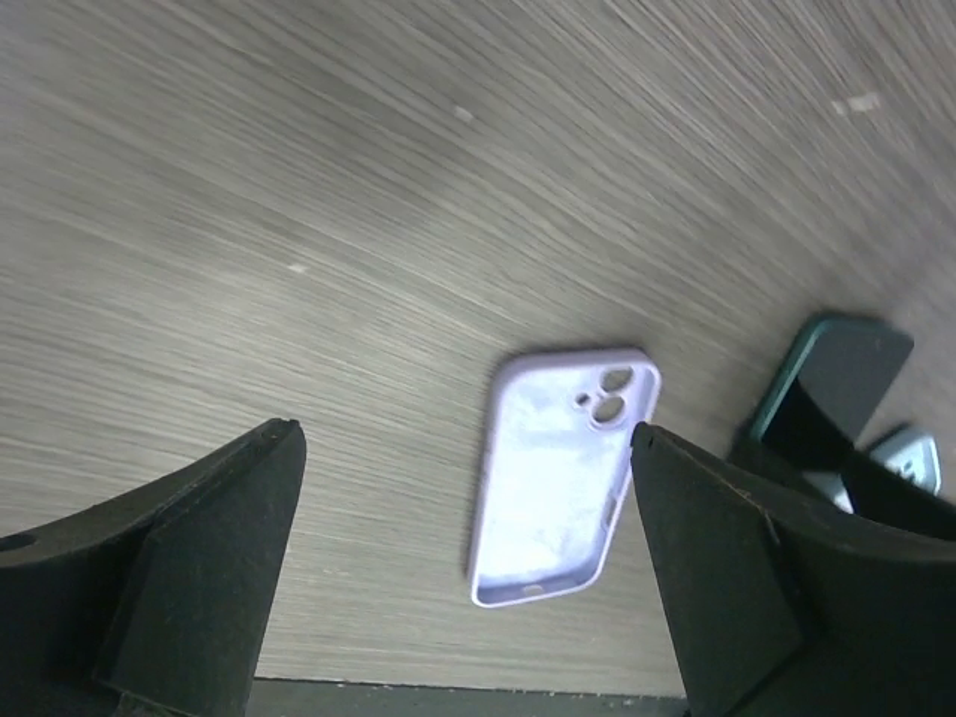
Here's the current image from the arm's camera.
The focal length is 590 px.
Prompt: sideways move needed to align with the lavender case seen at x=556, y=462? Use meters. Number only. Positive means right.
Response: 0.041

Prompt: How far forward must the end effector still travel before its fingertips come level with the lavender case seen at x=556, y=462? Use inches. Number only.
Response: 2.4

